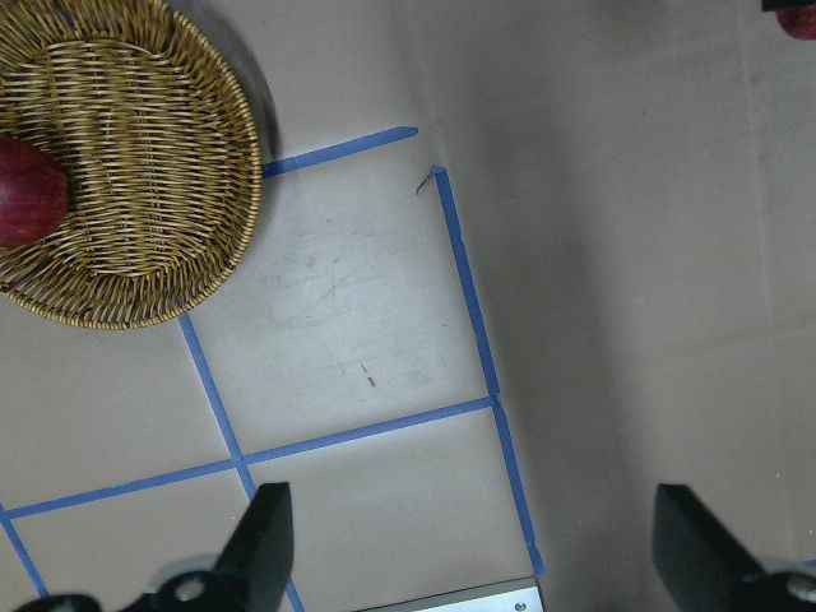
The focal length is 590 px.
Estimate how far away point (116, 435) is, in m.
0.521
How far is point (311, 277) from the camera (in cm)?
48.2
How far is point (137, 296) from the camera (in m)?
0.470
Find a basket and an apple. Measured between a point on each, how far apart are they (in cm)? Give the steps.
Basket: pixel (117, 88), depth ≈ 43.5 cm
Apple: pixel (32, 179), depth ≈ 40.5 cm
Gap across the image ≈ 8.5 cm
Depth gap = 43.5 - 40.5 = 3.0 cm
Total distance = √(gap across the image² + depth gap²) = √(8.5² + 3.0²) = 9.0 cm
